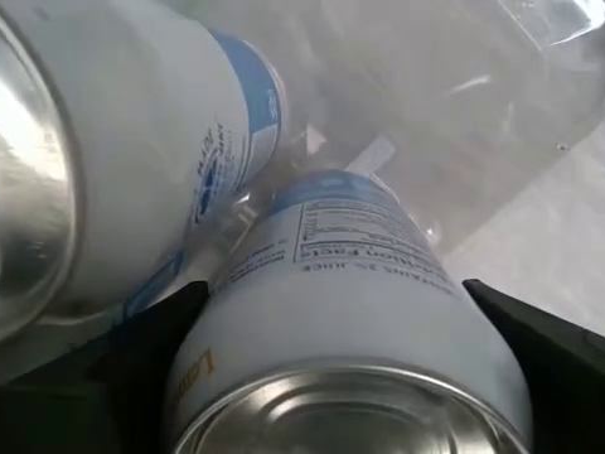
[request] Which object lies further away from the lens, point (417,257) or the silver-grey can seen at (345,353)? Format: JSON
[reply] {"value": "point (417,257)"}
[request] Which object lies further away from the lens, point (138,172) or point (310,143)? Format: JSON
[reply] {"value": "point (310,143)"}
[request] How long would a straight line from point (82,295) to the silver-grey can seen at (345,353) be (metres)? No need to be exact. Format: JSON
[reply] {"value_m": 0.05}
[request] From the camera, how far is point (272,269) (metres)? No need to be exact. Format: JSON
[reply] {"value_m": 0.07}
